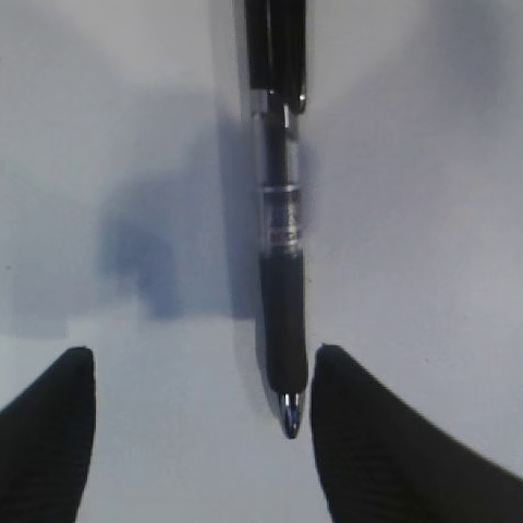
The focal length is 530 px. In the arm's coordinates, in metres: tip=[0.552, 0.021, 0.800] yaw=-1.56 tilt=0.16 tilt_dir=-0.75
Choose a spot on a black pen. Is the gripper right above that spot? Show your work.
Black pen: at (275, 21)
Where the gripper would land: (192, 336)
Error right in the picture ≈ 0.019 m
Error up in the picture ≈ 0.081 m
Picture right, in the arm's axes = (cos(yaw), sin(yaw)) = (cos(-1.56), sin(-1.56)) = (0.011, -1.000)
Picture up, in the arm's axes = (-sin(yaw), cos(yaw)) = (1.000, 0.011)
Move = error right × picture right + error up × picture up = 0.019 × (0.011, -1.000) + 0.081 × (1.000, 0.011) = (0.081, -0.018) m
Goal = tip + move = (0.552, 0.021) + (0.081, -0.018) = (0.633, 0.003) m
Length of the move = √(0.081² + (-0.018)²) = 0.083 m
Lined up (within 0.02 m)? 0.083 ≥ 0.02, so no
